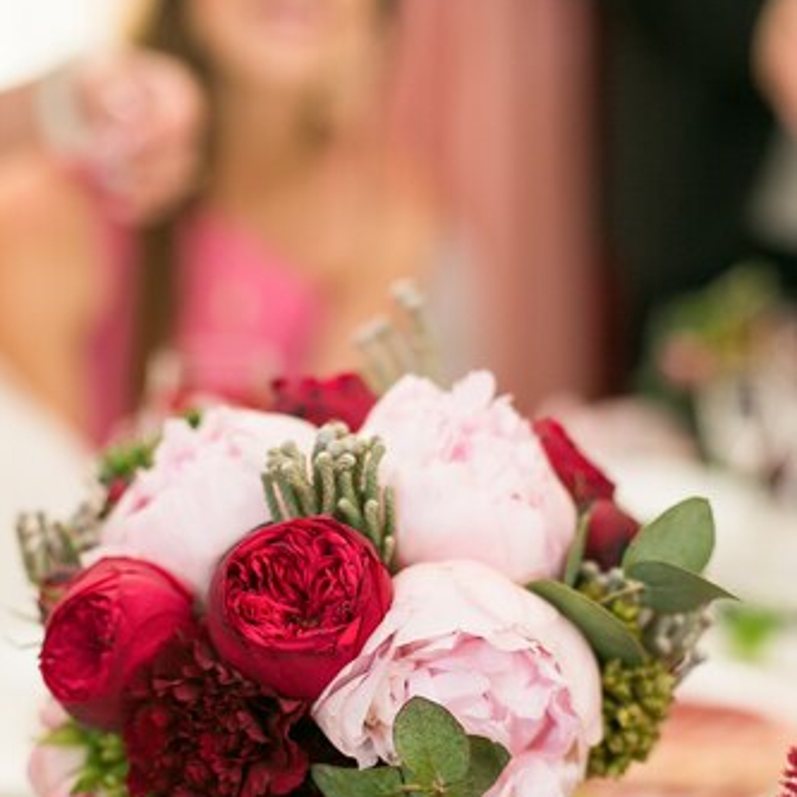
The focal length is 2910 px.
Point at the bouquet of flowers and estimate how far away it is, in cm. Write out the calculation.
Location: (350, 652)
Edge pixels: (34, 781), (709, 508)
Apparent span = sqrt((709 - 34)^2 + (781 - 508)^2) = 728 px
Physical span: about 22.1 cm
Distance from the camera = focal length * physical span / apparent span = 2910 * 22.1 / 728 = 88.3 cm
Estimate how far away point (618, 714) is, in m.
0.91
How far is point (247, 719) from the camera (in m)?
0.86
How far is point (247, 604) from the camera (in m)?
0.85
